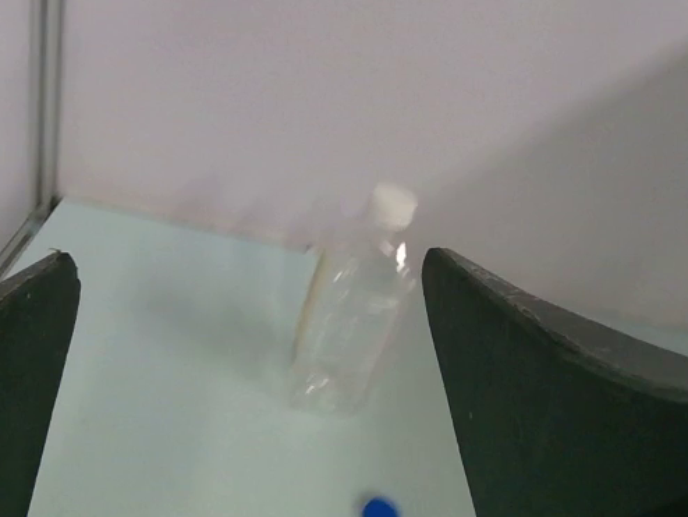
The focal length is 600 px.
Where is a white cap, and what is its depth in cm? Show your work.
Position in the image: (392, 199)
Edge pixels: (370, 199), (412, 213)
Span in pixels = √((412 - 370)² + (213 - 199)²) = 44 px
Actual span ≈ 3.7 cm
Distance = focal length · actual span / span in pixels = 600 · 3.7 / 44 = 50.5 cm
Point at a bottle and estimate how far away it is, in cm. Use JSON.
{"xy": [362, 286], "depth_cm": 50.9}
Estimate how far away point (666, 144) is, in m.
0.733
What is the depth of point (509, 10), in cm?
67.5
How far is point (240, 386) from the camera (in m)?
0.596
